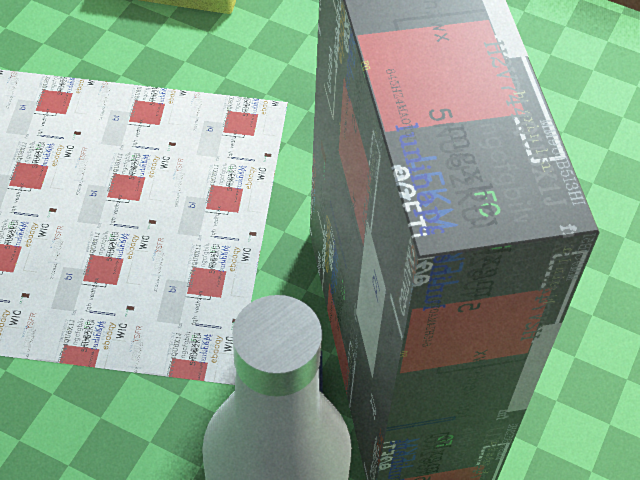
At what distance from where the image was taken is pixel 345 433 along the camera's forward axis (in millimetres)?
450

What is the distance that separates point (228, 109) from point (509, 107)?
1.089ft

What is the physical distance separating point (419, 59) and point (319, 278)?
24.0 cm

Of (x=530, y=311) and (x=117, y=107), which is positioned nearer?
(x=530, y=311)

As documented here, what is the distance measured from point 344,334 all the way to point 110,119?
237 mm

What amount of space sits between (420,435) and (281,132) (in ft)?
0.885

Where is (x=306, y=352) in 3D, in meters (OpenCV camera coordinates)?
(-0.004, 0.037, 0.372)

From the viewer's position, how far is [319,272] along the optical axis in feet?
2.167

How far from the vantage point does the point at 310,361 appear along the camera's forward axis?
0.372 metres

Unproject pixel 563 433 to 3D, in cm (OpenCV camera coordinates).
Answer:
(13.3, 10.5, 61.1)

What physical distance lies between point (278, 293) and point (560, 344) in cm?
16.5

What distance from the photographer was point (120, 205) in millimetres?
688

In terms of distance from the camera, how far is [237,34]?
77.4 cm

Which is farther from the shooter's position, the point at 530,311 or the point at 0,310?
the point at 0,310

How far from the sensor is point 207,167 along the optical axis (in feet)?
2.320

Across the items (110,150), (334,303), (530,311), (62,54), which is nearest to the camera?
(530,311)

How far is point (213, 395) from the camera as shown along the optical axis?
2.026 ft

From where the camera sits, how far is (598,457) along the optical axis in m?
0.604

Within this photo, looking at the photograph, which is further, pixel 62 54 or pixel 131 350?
pixel 62 54

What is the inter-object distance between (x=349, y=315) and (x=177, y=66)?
26.7cm

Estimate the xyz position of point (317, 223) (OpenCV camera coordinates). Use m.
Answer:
(-0.001, -0.009, 0.639)

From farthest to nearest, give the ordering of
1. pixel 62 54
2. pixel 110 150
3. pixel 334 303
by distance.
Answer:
pixel 62 54, pixel 110 150, pixel 334 303

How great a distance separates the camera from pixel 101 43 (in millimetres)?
765
